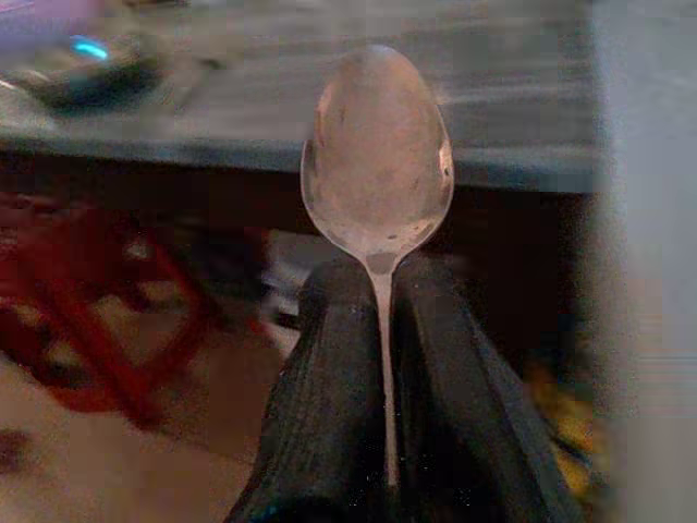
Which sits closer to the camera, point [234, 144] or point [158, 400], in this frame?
point [234, 144]

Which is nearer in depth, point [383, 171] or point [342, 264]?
point [342, 264]

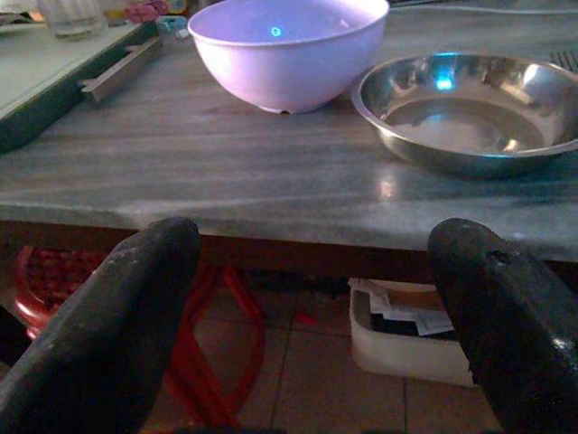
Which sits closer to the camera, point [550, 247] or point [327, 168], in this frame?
point [550, 247]

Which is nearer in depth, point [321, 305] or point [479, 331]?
point [479, 331]

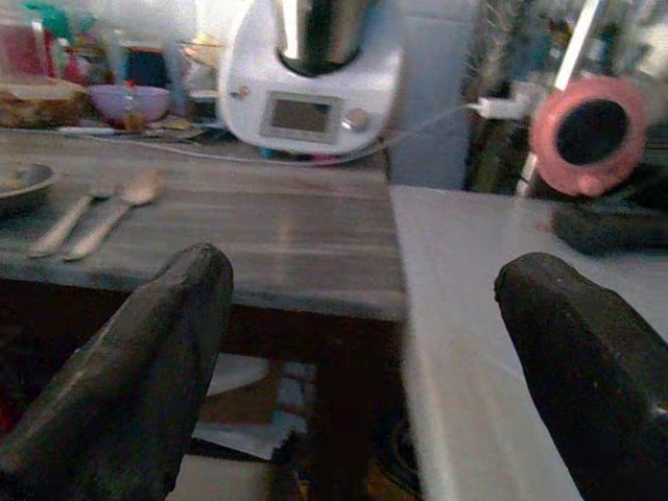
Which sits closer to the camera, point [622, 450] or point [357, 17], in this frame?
point [622, 450]

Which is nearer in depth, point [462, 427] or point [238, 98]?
point [462, 427]

